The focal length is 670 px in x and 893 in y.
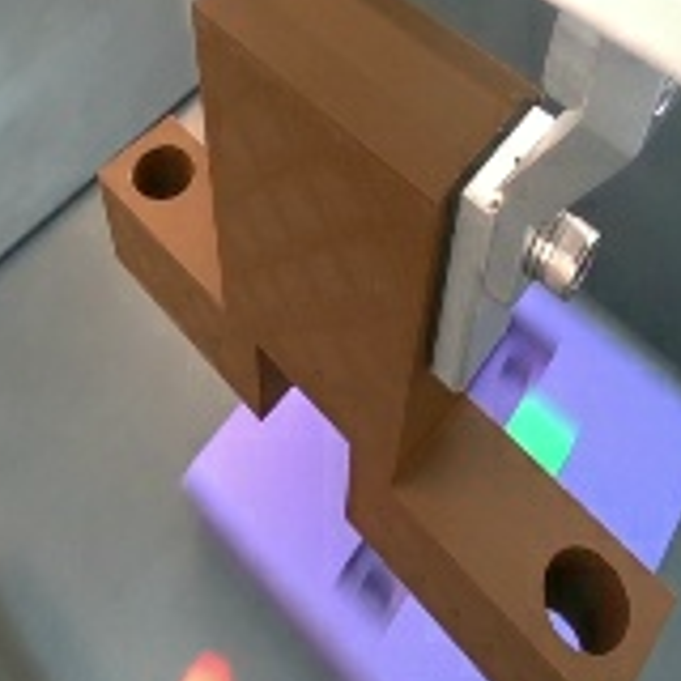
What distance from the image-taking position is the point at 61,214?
537 millimetres

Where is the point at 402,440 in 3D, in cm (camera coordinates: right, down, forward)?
(1.3, 1.7, 14.6)

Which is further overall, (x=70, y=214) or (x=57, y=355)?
(x=70, y=214)

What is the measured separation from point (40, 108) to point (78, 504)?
0.806 ft

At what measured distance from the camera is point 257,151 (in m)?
0.133

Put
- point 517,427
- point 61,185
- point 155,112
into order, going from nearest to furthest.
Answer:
point 517,427
point 61,185
point 155,112

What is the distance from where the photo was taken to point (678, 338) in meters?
0.487

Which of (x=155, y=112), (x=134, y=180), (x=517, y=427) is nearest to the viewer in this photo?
(x=134, y=180)

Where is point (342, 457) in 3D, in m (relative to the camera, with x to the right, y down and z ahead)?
(0.001, 0.052, 0.393)

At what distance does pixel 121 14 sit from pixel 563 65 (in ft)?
1.756

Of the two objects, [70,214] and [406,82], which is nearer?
[406,82]

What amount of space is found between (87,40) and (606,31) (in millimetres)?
543

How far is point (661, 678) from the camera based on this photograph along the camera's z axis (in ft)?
1.302

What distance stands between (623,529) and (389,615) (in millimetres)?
138

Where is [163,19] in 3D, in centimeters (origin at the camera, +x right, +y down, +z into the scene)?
(-15.4, -21.0, 57.8)

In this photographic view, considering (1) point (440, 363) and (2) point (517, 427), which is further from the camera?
(2) point (517, 427)

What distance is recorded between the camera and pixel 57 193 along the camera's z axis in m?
0.531

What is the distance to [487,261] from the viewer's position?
0.361 ft

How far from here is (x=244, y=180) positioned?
5.59 inches

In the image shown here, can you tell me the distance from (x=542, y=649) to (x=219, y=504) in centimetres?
26.1

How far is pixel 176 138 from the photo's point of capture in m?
0.217

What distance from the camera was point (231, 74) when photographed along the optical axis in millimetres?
128

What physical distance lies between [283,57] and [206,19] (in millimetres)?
18
